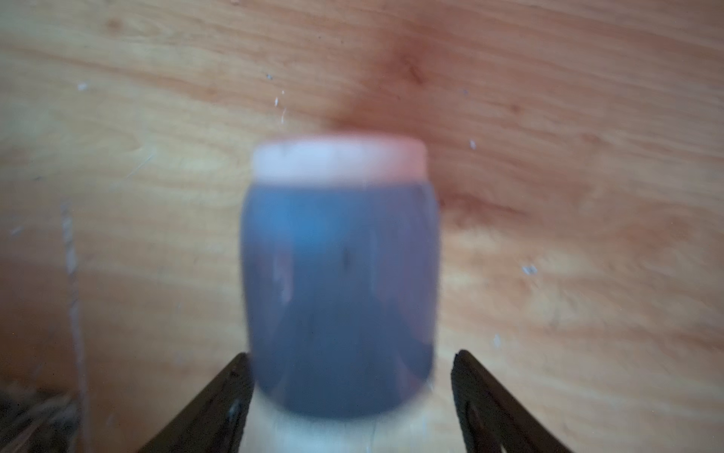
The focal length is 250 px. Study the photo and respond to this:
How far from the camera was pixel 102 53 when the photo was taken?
0.126m

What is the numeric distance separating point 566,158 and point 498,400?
12.7 cm

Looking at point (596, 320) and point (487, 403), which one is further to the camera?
point (596, 320)

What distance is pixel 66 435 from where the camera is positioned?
5.77 inches

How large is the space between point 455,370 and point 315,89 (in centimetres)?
13.5

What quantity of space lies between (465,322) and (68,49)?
0.811 feet

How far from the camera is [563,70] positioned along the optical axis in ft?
0.432

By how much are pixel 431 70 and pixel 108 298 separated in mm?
209

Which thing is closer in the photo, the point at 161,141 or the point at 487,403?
the point at 487,403

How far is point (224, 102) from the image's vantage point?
13.0 centimetres

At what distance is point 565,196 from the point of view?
13.9 cm

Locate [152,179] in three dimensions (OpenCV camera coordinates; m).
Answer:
(-0.107, -0.021, 0.134)

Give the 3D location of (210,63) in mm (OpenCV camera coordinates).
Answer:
(-73, -74, 128)

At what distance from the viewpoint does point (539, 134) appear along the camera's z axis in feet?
0.443

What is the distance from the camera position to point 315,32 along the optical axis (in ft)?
0.418

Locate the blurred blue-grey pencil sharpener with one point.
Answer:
[340, 275]

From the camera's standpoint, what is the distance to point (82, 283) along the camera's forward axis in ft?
0.456
